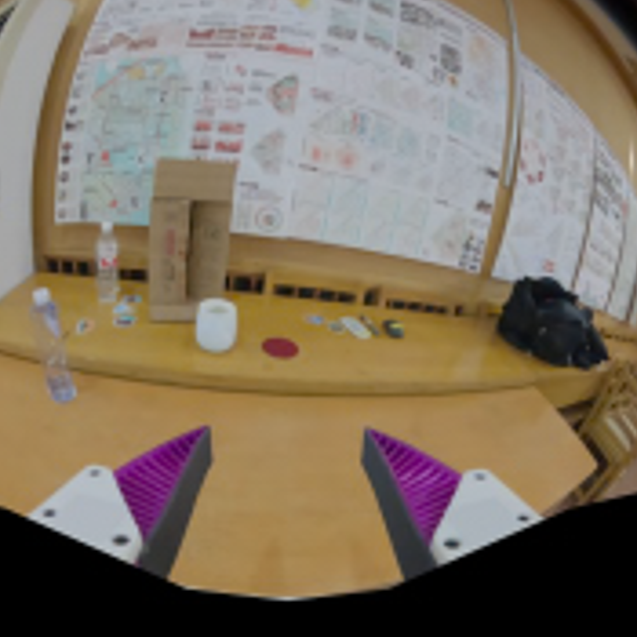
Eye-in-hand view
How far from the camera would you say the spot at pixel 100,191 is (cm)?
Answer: The spot at pixel 100,191 lies at roughly 80.0 cm from the camera.
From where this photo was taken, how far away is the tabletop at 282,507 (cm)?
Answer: The camera depth at the tabletop at 282,507 is 43.5 cm.
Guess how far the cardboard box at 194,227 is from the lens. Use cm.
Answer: The depth of the cardboard box at 194,227 is 79.6 cm.
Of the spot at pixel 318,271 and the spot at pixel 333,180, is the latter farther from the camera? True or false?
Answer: False
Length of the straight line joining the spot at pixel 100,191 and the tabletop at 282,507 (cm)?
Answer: Measured in 3D, the distance from the spot at pixel 100,191 to the tabletop at 282,507 is 104.0 cm.
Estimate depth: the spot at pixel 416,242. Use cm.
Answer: Relative to the camera, the spot at pixel 416,242 sits at a depth of 111.8 cm.
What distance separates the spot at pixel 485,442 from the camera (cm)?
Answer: The spot at pixel 485,442 has a depth from the camera of 66.3 cm.
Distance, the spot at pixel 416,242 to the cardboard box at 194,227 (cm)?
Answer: A straight line from the spot at pixel 416,242 to the cardboard box at 194,227 would be 77.1 cm long.
